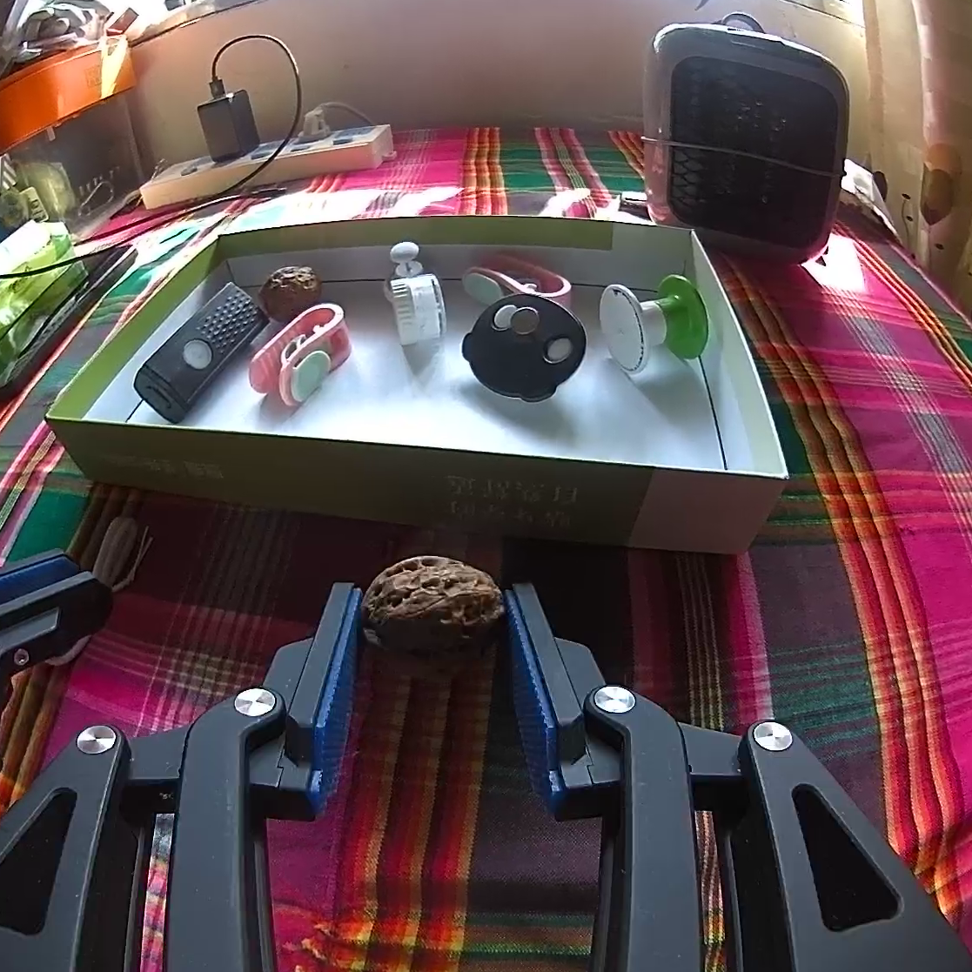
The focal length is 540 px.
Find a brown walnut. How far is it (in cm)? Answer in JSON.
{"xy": [432, 615], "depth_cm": 10.5}
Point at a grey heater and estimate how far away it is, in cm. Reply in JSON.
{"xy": [744, 142], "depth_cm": 20.4}
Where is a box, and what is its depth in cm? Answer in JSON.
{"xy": [414, 481], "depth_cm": 14.1}
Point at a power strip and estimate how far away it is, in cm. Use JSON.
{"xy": [332, 155], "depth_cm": 40.3}
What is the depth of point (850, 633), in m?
0.12
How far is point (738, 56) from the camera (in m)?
0.17
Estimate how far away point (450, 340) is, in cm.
22.0
